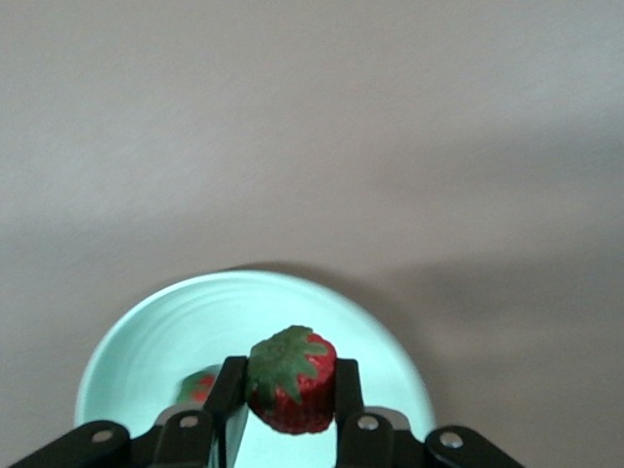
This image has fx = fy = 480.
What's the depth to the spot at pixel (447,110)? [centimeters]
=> 25 centimeters
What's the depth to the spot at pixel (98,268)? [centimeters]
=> 29 centimeters
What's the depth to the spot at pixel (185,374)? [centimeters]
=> 29 centimeters
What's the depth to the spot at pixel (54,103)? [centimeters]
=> 28 centimeters
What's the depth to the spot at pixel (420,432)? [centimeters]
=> 26 centimeters
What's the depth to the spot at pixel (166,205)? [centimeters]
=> 28 centimeters
